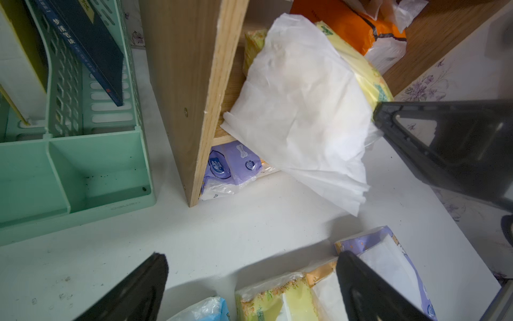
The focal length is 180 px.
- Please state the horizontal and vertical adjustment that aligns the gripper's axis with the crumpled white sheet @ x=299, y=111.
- You'd move 3.2 cm to the right and 5.9 cm up.
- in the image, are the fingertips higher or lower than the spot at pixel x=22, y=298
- In the image, the fingertips appear higher than the spot at pixel x=22, y=298.
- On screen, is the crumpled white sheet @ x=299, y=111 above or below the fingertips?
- The crumpled white sheet @ x=299, y=111 appears above the fingertips in the shot.
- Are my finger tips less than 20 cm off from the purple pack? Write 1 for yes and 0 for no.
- 1
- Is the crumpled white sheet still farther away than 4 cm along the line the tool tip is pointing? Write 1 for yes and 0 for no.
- 1
